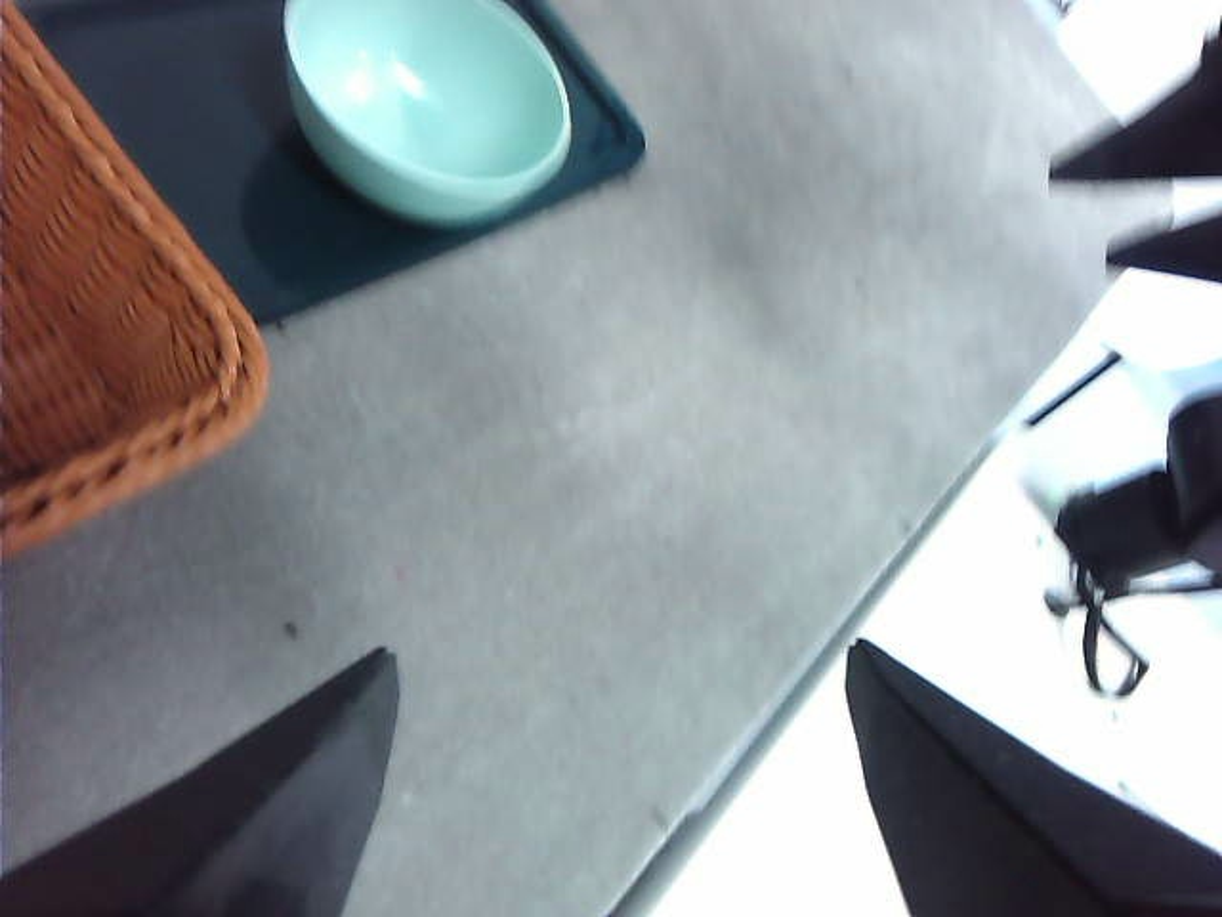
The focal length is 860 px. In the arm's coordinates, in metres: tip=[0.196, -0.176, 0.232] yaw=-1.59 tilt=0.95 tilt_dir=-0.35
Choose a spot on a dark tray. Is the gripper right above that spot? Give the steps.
Dark tray: at (231, 247)
Going straight down, the gripper lands at: (363, 837)
Error right in the picture ≈ -0.086 m
Error up in the picture ≈ 0.211 m
Picture right, in the arm's axes = (cos(yaw), sin(yaw)) = (cos(-1.59), sin(-1.59)) = (-0.019, -1.000)
Picture up, in the arm's axes = (-sin(yaw), cos(yaw)) = (1.000, -0.019)
Move = error right · picture right + error up · picture up = -0.086 · (-0.019, -1.000) + 0.211 · (1.000, -0.019) = (0.213, 0.082) m
Target = tip + move = (0.196, -0.176) + (0.213, 0.082) = (0.409, -0.094) m
Distance to move = √(0.213² + 0.082²) = 0.228 m
Lined up (within 0.02 m)? 0.228 ≥ 0.02, so no
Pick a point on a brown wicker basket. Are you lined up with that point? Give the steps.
Brown wicker basket: at (98, 362)
Going straight down, the gripper lands at: (363, 837)
Error right in the picture ≈ -0.115 m
Error up in the picture ≈ 0.142 m
Picture right, in the arm's axes = (cos(yaw), sin(yaw)) = (cos(-1.59), sin(-1.59)) = (-0.019, -1.000)
Picture up, in the arm's axes = (-sin(yaw), cos(yaw)) = (1.000, -0.019)
Move = error right · picture right + error up · picture up = -0.115 · (-0.019, -1.000) + 0.142 · (1.000, -0.019) = (0.144, 0.112) m
Target = tip + move = (0.196, -0.176) + (0.144, 0.112) = (0.340, -0.064) m
Distance to move = √(0.144² + 0.112²) = 0.182 m
Lined up (within 0.02 m)? 0.182 ≥ 0.02, so no
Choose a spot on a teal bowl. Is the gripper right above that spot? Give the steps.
Teal bowl: at (426, 102)
Going straight down, the gripper lands at: (363, 837)
Error right in the picture ≈ -0.022 m, after correcting for the viewing angle (in raw pixels, the point is right of the landing spot)
Error up in the picture ≈ 0.327 m
Picture right, in the arm's axes = (cos(yaw), sin(yaw)) = (cos(-1.59), sin(-1.59)) = (-0.019, -1.000)
Picture up, in the arm's axes = (-sin(yaw), cos(yaw)) = (1.000, -0.019)
Move = error right · picture right + error up · picture up = -0.022 · (-0.019, -1.000) + 0.327 · (1.000, -0.019) = (0.327, 0.016) m
Target = tip + move = (0.196, -0.176) + (0.327, 0.016) = (0.523, -0.160) m
Distance to move = √(0.327² + 0.016²) = 0.327 m
Lined up (within 0.02 m)? 0.327 ≥ 0.02, so no
